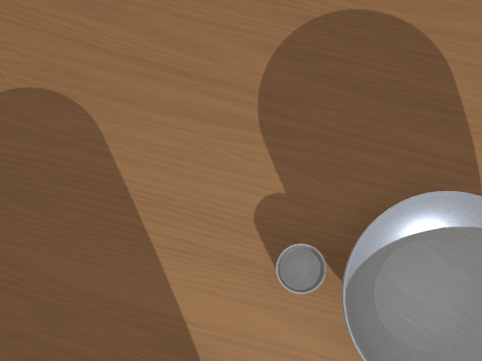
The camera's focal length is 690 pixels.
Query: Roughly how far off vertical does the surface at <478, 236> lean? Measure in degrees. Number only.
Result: 42
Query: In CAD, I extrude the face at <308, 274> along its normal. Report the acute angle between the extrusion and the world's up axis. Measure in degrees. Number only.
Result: 0
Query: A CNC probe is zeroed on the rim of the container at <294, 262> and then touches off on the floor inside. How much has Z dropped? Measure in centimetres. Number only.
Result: 1.4
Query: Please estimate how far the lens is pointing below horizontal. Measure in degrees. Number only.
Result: 82
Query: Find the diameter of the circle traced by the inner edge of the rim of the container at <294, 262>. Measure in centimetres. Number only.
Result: 3.2
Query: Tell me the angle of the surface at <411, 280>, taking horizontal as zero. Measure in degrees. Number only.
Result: 0
